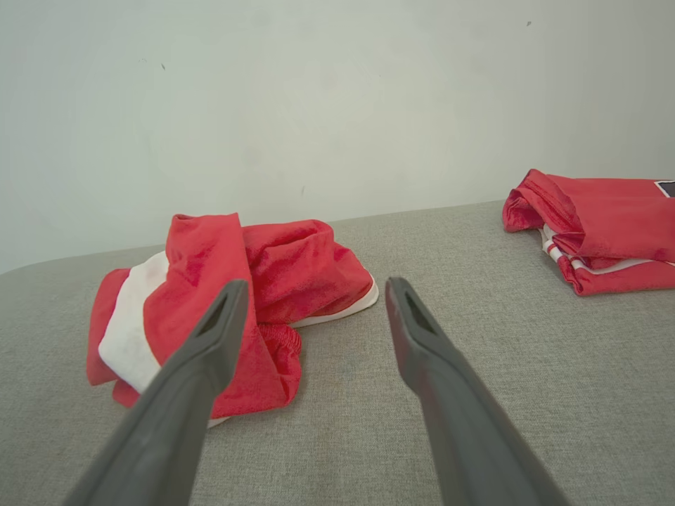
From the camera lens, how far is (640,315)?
0.23 m

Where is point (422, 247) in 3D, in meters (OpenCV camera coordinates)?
(0.086, -0.005, 0.353)

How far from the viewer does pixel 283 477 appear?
174mm

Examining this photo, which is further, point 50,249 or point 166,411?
point 50,249

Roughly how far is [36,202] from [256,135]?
0.51 meters

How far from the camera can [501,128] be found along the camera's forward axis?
58.6cm

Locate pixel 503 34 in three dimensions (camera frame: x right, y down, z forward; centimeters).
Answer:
(24.6, -32.3, 53.1)

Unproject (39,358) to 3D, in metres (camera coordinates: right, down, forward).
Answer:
(-0.269, 0.094, 0.289)

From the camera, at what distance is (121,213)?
702mm

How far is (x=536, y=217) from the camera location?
1.120 ft

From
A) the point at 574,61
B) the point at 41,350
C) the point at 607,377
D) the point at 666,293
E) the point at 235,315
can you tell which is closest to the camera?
the point at 235,315

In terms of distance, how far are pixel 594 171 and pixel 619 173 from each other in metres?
0.04

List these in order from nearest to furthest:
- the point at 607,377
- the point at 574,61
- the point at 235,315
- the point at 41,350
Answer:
1. the point at 235,315
2. the point at 607,377
3. the point at 41,350
4. the point at 574,61

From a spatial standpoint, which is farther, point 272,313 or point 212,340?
point 272,313

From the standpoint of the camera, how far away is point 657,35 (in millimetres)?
511

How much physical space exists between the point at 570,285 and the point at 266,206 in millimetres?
530

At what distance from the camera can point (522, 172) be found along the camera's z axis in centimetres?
61.3

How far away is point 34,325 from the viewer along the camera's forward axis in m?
0.34

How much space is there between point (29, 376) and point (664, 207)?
549 millimetres

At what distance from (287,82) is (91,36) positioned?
33.5cm

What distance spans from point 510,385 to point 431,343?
0.499 ft

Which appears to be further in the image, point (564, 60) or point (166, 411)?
point (564, 60)

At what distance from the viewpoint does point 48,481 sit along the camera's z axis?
0.19 metres
